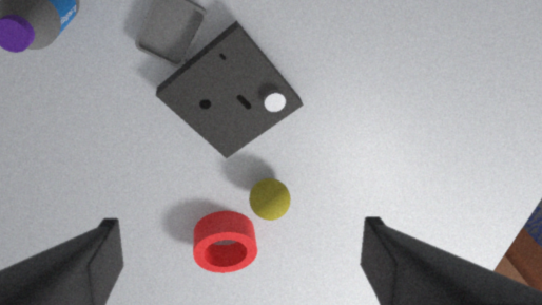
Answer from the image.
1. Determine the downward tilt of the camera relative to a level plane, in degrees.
51
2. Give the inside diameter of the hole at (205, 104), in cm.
1.6
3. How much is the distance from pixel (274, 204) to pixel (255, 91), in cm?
18.1
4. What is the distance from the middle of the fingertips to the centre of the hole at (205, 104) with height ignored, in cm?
13.9
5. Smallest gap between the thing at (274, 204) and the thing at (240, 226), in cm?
4.5
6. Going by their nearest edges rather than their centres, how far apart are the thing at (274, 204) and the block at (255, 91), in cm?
7.2
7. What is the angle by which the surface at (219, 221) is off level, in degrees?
90
